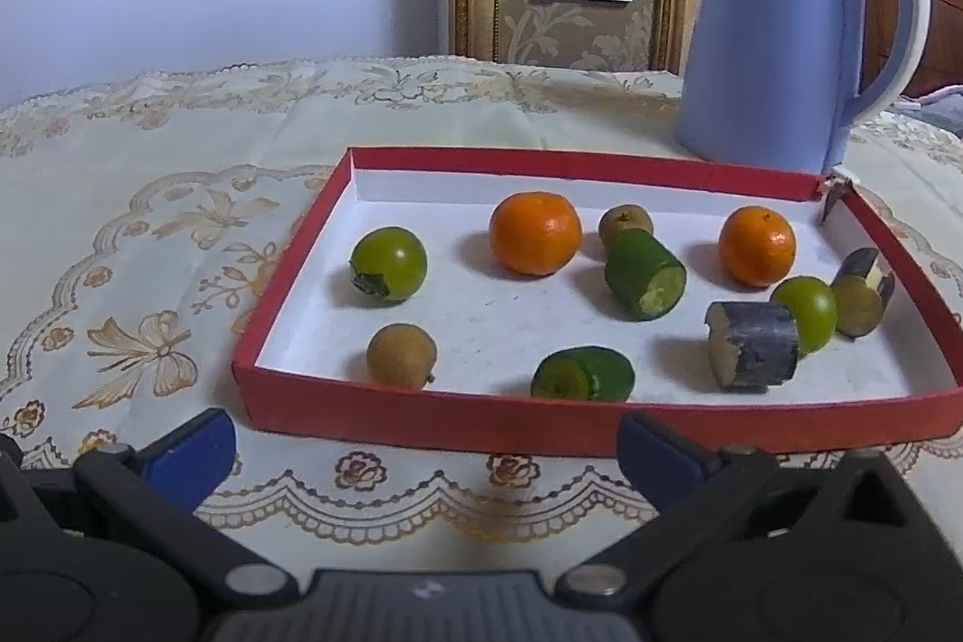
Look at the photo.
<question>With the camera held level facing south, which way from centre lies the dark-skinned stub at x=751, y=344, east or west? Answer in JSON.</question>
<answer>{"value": "west"}</answer>
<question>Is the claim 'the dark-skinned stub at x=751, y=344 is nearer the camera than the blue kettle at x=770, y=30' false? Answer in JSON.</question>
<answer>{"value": "no"}</answer>
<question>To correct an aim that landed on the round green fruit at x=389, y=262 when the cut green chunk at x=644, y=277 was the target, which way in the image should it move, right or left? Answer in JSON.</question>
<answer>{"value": "right"}</answer>
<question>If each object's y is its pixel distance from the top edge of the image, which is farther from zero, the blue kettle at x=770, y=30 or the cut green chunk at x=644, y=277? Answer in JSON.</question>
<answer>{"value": "the cut green chunk"}</answer>
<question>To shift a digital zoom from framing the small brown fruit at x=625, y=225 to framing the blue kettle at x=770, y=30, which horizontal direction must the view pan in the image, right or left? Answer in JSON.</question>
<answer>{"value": "right"}</answer>
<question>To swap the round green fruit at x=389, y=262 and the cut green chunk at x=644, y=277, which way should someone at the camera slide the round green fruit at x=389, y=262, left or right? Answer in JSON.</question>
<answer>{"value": "right"}</answer>
